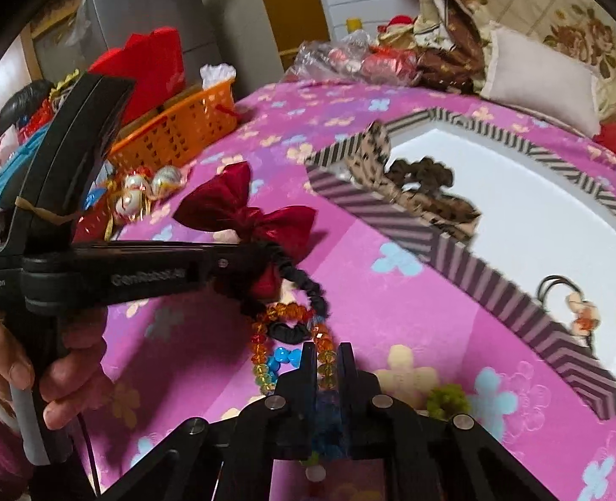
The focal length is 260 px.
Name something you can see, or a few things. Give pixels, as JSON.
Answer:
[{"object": "bead bracelets", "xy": [326, 360]}]

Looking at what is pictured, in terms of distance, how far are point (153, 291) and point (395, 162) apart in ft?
0.73

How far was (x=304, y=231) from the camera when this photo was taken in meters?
0.20

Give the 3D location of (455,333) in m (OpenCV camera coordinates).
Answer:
(0.088, 0.047, 0.132)

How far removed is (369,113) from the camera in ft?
1.35

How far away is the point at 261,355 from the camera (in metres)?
0.14

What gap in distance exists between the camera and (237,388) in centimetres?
14.1

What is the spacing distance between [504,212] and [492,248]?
5.4 centimetres

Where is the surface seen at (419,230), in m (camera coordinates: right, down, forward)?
(0.070, -0.014, 0.155)

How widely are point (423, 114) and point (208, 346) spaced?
0.36 metres

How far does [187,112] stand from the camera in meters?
0.41

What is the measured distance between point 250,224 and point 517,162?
1.022ft

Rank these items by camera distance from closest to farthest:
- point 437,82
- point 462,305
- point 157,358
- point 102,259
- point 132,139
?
point 102,259 < point 462,305 < point 157,358 < point 132,139 < point 437,82

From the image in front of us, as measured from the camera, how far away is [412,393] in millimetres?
116

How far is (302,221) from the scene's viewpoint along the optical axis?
0.19 m

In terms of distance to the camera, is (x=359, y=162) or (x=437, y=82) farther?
(x=437, y=82)

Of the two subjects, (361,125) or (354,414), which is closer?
(354,414)

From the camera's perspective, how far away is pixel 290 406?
0.07 m
